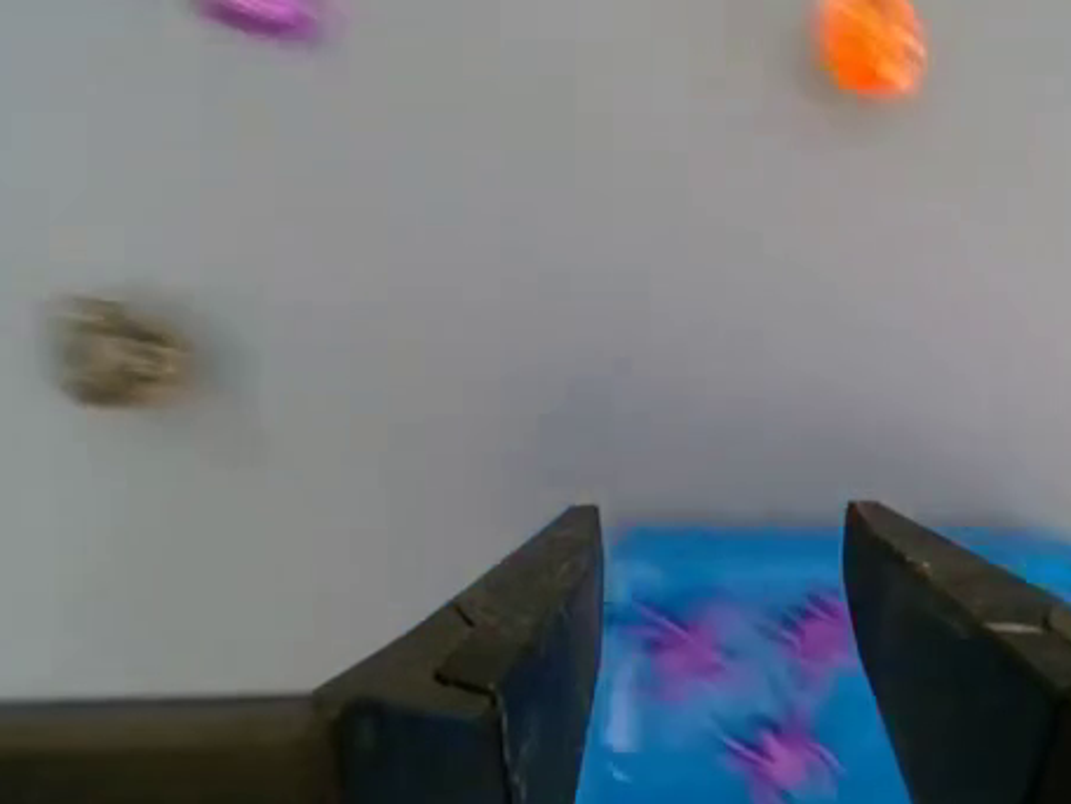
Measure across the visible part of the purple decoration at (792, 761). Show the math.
Physical span: about 2.3 cm
Edge pixels: (747, 784), (823, 746)
Span in pixels = sqrt((823 - 747)^2 + (784 - 746)^2) = 85 px
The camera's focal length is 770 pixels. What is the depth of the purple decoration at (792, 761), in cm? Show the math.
Distance from the camera = focal length * physical span / span in pixels = 770 * 2.3 / 85 = 20.8 cm
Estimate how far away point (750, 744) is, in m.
0.201
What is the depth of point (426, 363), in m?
0.171
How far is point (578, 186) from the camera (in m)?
0.169
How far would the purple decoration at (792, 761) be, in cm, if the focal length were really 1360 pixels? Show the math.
Distance from the camera = focal length * physical span / span in pixels = 1360 * 2.3 / 85 = 36.8 cm
